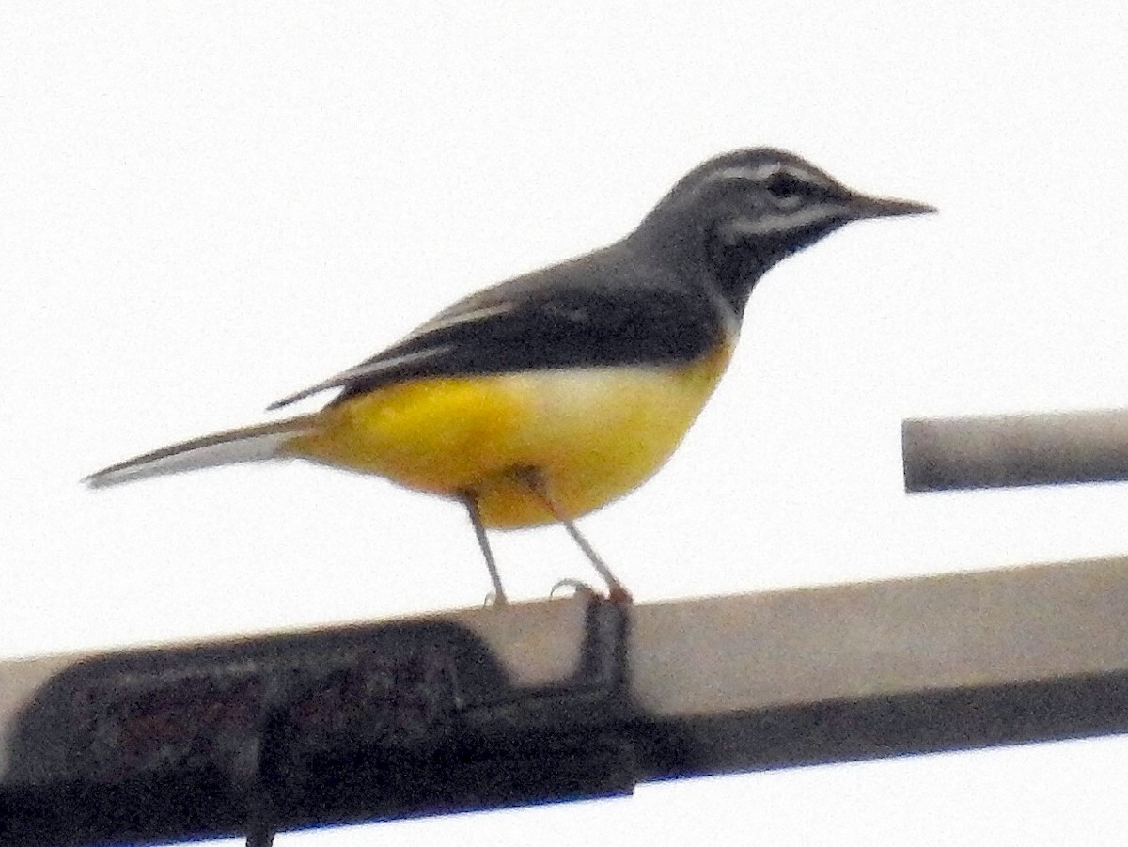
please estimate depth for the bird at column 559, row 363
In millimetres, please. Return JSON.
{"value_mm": 506}
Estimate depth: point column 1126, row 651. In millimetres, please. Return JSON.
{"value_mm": 388}
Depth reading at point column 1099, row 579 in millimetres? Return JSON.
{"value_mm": 395}
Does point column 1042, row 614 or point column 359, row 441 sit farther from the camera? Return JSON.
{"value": "point column 359, row 441"}
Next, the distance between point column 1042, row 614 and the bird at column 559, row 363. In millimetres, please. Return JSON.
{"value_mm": 139}
